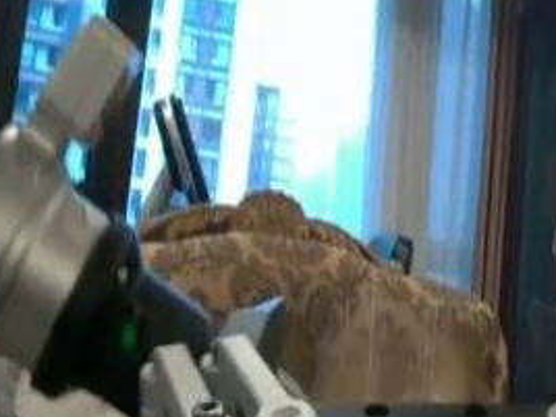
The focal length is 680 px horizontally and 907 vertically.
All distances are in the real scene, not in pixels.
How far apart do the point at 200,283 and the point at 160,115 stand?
3.677ft

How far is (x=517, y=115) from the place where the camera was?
327.7cm

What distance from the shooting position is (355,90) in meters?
3.49

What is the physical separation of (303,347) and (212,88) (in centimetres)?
223.5

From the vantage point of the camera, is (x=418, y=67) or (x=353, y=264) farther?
(x=418, y=67)

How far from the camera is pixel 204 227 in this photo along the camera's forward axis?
1483 millimetres

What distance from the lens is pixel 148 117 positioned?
3.34m

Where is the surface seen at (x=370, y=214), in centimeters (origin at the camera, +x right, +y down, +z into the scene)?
(47.4, 1.7, 338.3)

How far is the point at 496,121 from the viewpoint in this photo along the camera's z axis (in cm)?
337.9

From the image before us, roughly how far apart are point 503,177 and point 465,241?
0.32 meters

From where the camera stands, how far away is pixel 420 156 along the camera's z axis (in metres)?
3.41

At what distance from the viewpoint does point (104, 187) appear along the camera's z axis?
3.28 metres

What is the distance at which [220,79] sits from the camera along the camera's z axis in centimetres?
340.0

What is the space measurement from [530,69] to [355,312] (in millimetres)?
2280

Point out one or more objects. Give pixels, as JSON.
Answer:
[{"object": "window", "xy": [289, 75]}]

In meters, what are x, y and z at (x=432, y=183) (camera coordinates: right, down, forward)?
(0.810, -0.100, 3.440)
